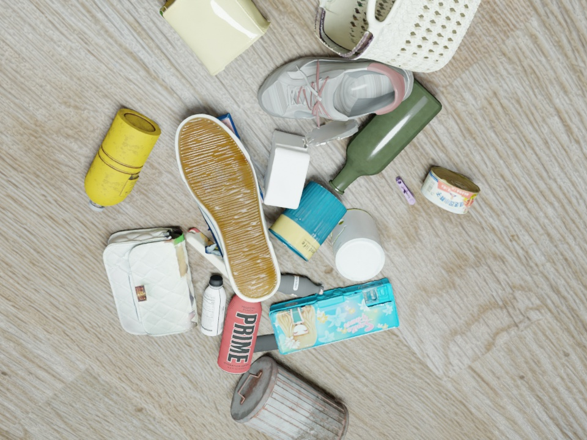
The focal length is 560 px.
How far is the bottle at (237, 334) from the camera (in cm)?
101.5
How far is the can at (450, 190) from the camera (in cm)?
90.6
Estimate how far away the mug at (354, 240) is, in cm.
93.2
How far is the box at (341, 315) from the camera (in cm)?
102.5
